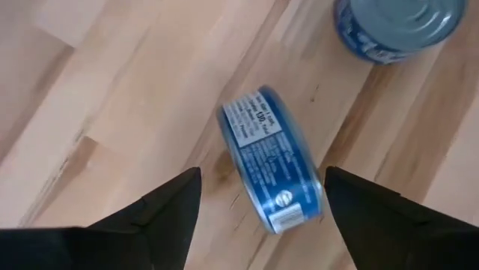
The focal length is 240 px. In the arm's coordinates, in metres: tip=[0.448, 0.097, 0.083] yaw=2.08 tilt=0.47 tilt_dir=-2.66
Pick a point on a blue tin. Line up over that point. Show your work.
Blue tin: at (271, 160)
Going straight down, the gripper lands at: (266, 176)
Gap right in the image ~ 0.002 m
Gap up in the image ~ 0.007 m
Image right, in the arm's axes = (cos(yaw), sin(yaw)) = (cos(2.08), sin(2.08)) = (-0.487, 0.873)
Image up, in the arm's axes = (-sin(yaw), cos(yaw)) = (-0.873, -0.487)
Move = gap right * image right + gap up * image up = 0.002 * (-0.487, 0.873) + 0.007 * (-0.873, -0.487) = (-0.007, -0.002) m
Goal = tip + move = (0.448, 0.097) + (-0.007, -0.002) = (0.441, 0.095) m
Length of the move = sqrt((-0.007)**2 + (-0.002)**2) = 0.007 m
Lined up already (within 0.02 m)? 0.007 < 0.02, so yes
